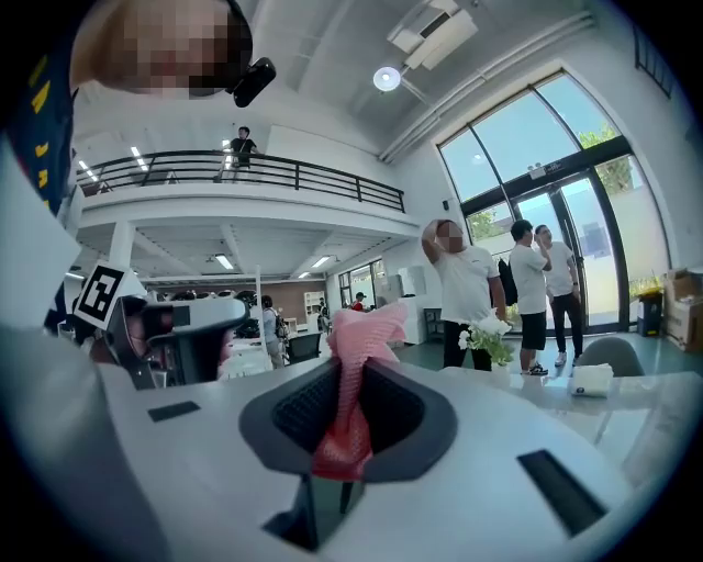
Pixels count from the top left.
Comparing how far the black railing @ (x=242, y=170) and the surface at (x=473, y=199) are from the camera, the nearer is the black railing @ (x=242, y=170).
The surface at (x=294, y=293) lies at roughly 6.1 m from the camera.
Looking at the surface at (x=415, y=154) and the surface at (x=398, y=172), the one further back is the surface at (x=398, y=172).
The straight-line distance between the black railing @ (x=242, y=170) and the surface at (x=461, y=153) is 4.3 m.
From the look of it, the surface at (x=486, y=212) is 2.5 m from the camera.
